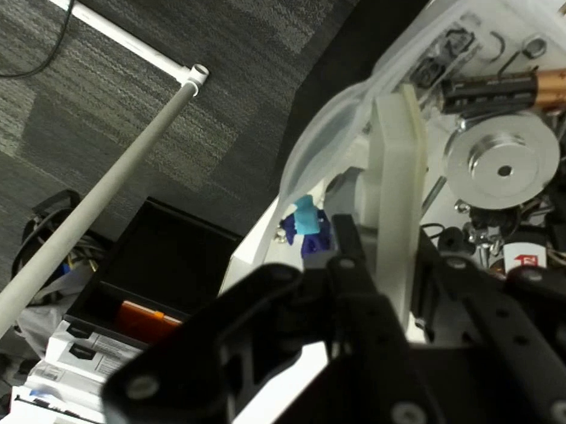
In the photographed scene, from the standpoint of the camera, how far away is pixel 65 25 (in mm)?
1086

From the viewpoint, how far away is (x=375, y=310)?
9.7 cm

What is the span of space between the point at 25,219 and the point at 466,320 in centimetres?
163.0

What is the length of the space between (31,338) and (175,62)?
0.894m

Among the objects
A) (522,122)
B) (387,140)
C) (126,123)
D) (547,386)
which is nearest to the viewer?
(547,386)

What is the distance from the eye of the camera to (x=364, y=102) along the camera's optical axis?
14.6 cm

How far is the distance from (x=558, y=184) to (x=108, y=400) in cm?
18.5

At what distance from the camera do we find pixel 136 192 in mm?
1341

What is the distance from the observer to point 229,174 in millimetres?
1266

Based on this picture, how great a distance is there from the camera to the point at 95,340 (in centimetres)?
95.1

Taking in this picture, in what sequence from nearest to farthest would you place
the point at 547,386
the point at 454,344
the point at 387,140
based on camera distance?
the point at 547,386
the point at 454,344
the point at 387,140

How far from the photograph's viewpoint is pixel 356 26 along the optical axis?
83.8cm

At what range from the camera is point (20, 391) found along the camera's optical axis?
2.891 feet

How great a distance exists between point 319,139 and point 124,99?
114.1cm

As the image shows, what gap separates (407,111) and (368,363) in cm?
9.5

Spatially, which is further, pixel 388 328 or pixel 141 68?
pixel 141 68

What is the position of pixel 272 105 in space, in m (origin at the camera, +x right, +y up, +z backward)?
(-0.027, 0.274, -1.138)

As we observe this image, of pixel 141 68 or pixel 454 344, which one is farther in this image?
pixel 141 68

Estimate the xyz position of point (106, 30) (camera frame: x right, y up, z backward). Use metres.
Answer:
(-0.417, 0.431, -1.064)

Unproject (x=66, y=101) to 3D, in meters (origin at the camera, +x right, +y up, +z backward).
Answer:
(-0.578, 0.296, -1.205)

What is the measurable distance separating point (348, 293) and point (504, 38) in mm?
122

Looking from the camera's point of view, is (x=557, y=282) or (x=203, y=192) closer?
(x=557, y=282)

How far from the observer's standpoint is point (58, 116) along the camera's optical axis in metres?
1.234
